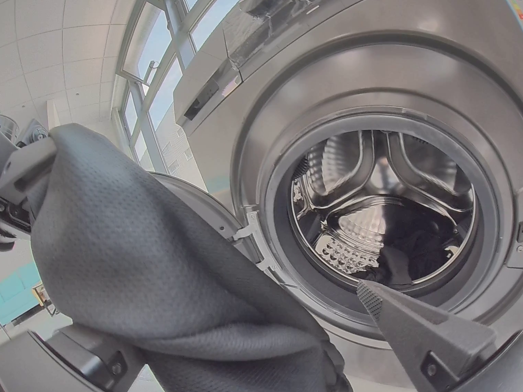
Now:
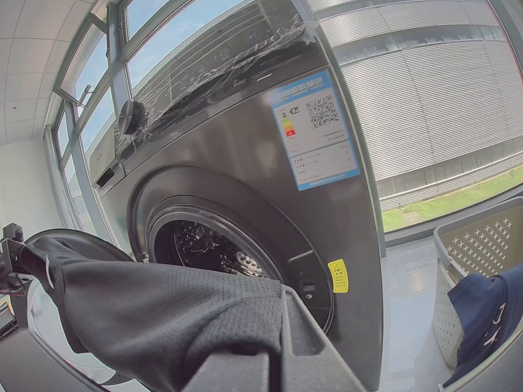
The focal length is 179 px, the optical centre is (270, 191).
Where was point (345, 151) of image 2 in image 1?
moved
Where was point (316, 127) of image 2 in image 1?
moved
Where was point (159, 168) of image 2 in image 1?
[321, 50]
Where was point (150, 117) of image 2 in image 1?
out of view
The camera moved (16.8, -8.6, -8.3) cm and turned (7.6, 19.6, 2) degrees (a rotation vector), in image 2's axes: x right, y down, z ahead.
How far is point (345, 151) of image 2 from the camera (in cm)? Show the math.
Match in image 1: it moved, so can't triangulate
Depth by eye ≈ 16.6 cm
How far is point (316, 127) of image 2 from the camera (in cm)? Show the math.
Match in image 1: it moved, so can't triangulate
Depth by eye ≈ 16.9 cm
